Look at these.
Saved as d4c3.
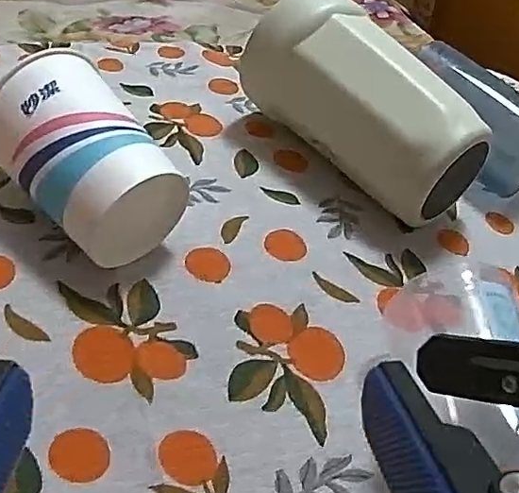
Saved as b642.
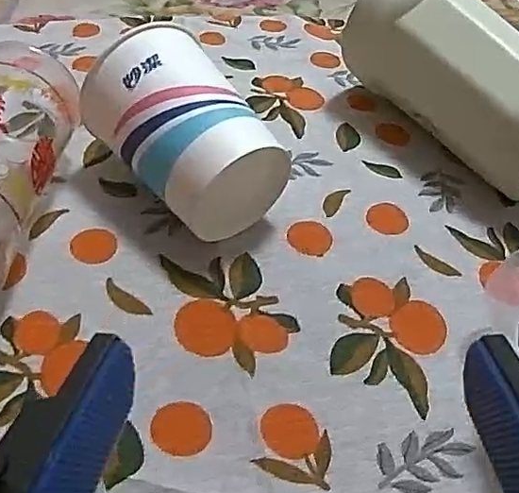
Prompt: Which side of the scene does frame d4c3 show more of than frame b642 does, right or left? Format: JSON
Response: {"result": "right"}

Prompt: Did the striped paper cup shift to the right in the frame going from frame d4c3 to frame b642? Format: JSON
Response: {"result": "yes"}

